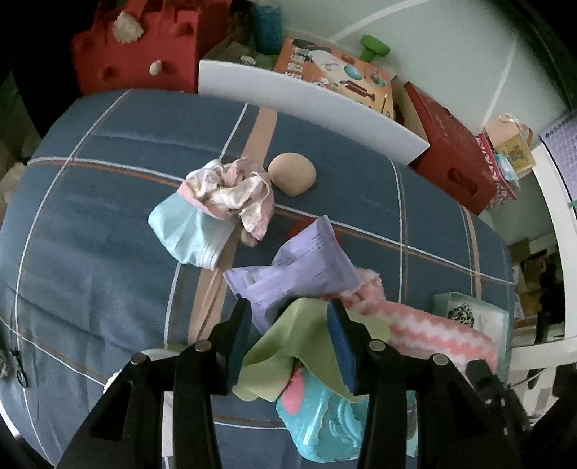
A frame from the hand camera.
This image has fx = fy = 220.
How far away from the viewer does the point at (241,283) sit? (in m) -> 0.170 m
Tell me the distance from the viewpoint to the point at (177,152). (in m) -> 0.203 m
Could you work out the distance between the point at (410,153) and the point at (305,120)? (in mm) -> 208 mm
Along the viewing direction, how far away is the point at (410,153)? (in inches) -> 13.2 in
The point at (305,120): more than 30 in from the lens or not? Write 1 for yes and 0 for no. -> 0
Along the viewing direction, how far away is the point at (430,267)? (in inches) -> 10.4 in
